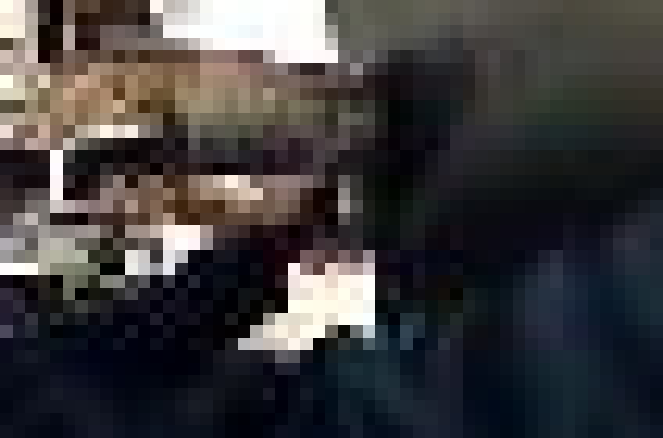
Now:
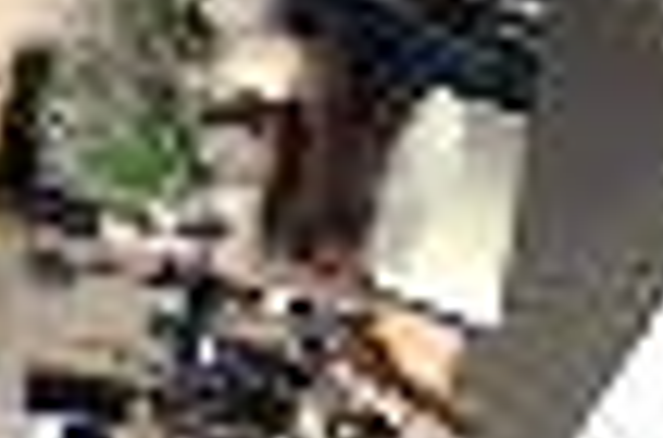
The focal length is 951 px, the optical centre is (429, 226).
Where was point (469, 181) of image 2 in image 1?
out of view
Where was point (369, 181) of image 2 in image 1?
out of view
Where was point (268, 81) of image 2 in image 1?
out of view
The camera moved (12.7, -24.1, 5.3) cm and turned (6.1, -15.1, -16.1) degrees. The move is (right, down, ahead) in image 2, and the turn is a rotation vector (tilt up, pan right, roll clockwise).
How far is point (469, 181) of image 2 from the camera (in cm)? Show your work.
In image 1: out of view, so can't triangulate
Depth by eye: about 119.1 cm
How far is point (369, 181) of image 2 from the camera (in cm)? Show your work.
In image 1: out of view, so can't triangulate
Depth by eye: about 144.5 cm
